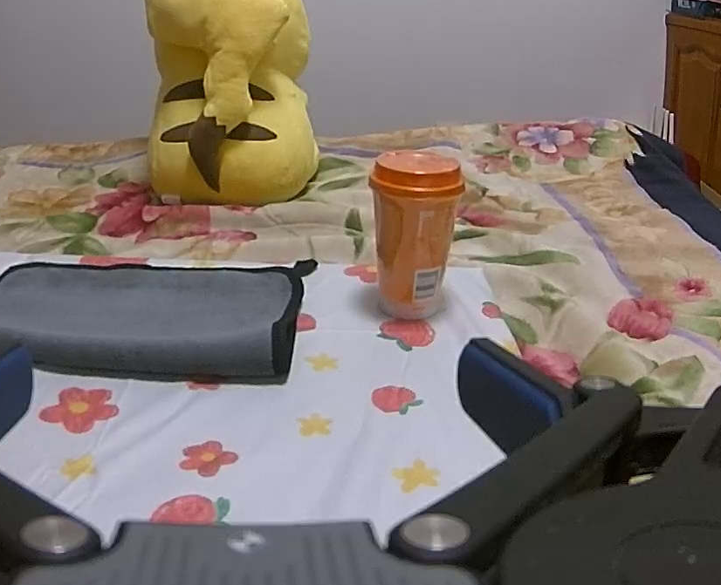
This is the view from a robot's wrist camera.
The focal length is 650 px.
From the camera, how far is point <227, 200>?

Roughly 840 millimeters.

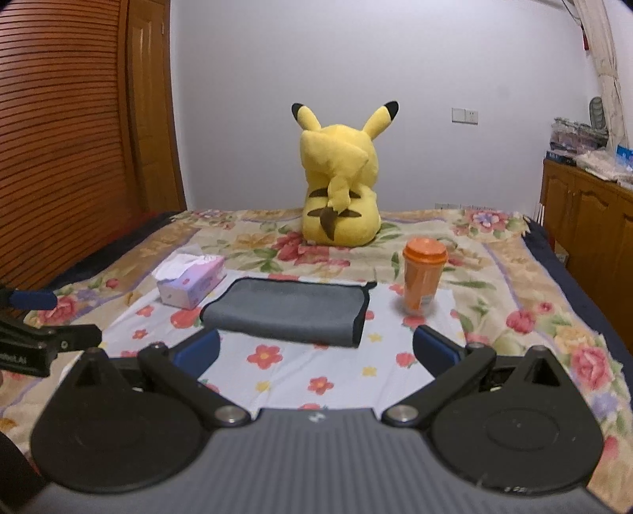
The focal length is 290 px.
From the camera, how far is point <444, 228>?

Roughly 927 millimeters.

